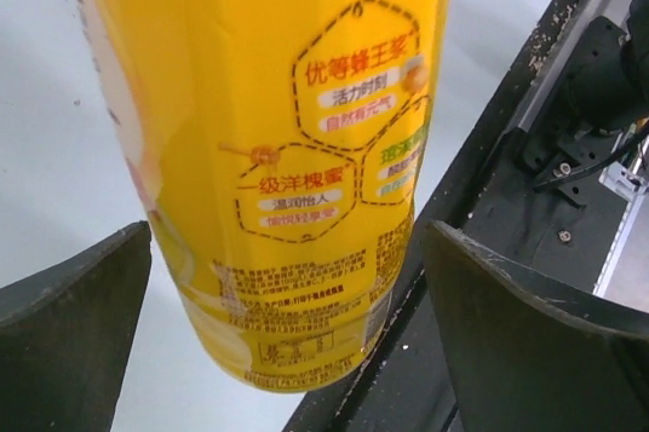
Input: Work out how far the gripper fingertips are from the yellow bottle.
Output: 9.1 centimetres
